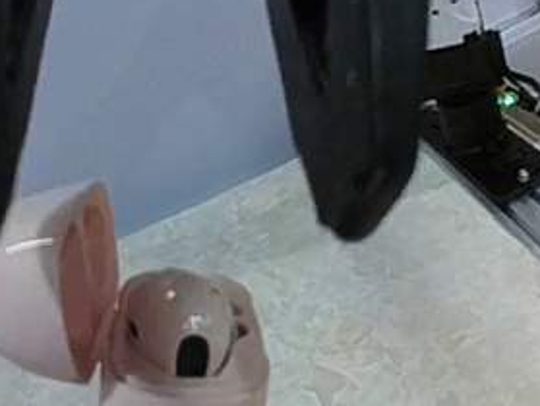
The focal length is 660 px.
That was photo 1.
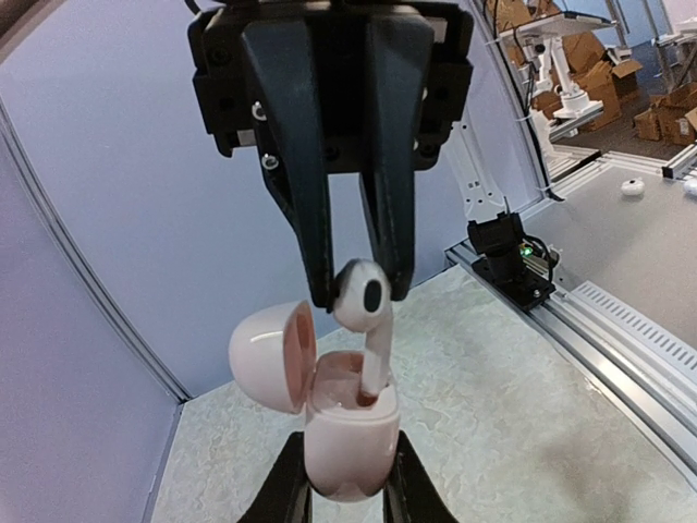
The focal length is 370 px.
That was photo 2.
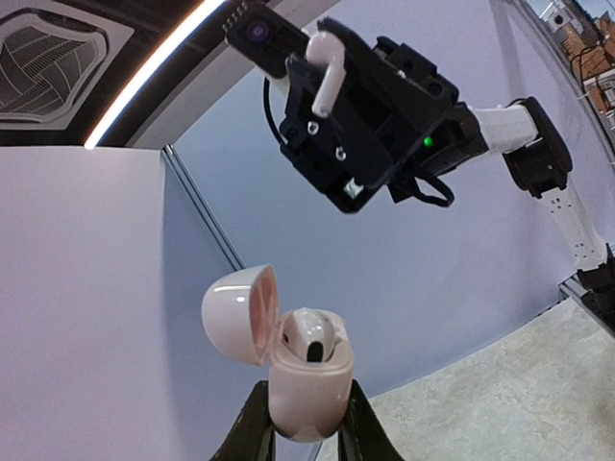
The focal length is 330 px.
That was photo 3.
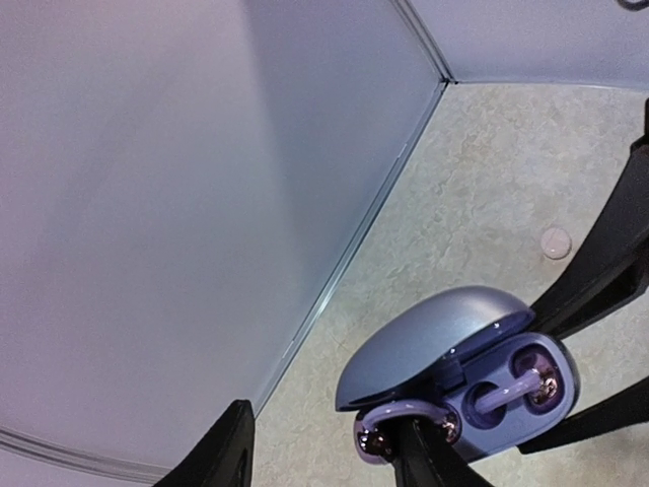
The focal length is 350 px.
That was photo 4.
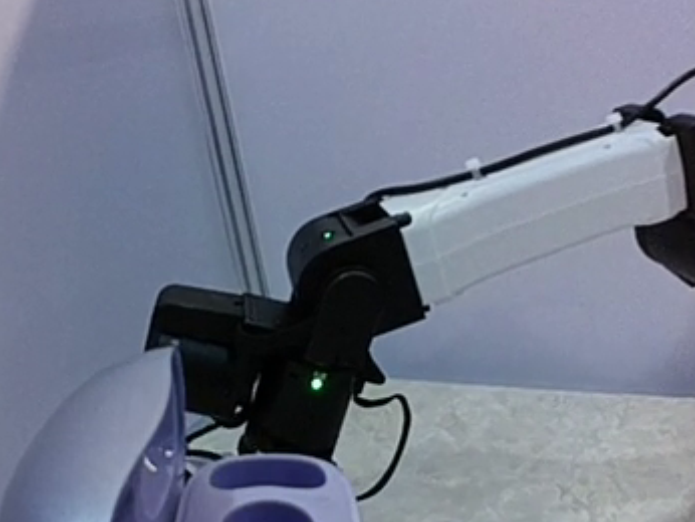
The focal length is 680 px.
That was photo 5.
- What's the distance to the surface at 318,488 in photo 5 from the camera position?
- 9.6 cm.
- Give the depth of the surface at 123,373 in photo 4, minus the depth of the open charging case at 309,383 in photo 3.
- 43.4 cm.
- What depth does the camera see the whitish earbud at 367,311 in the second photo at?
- 7.5 cm.
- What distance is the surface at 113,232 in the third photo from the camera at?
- 62.4 cm.
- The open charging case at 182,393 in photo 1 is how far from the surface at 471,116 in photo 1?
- 59.3 cm.
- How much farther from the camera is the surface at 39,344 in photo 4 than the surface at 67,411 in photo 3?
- 5.3 cm.
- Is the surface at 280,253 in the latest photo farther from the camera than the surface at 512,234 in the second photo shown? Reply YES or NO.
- YES.
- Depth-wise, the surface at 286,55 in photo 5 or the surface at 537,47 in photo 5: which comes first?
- The surface at 537,47 in photo 5.
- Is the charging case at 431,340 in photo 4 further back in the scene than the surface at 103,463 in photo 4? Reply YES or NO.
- NO.
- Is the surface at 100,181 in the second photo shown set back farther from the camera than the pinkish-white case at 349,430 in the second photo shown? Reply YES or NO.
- YES.
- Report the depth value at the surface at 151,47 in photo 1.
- 73.6 cm.
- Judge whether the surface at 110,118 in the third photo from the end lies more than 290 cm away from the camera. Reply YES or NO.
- NO.
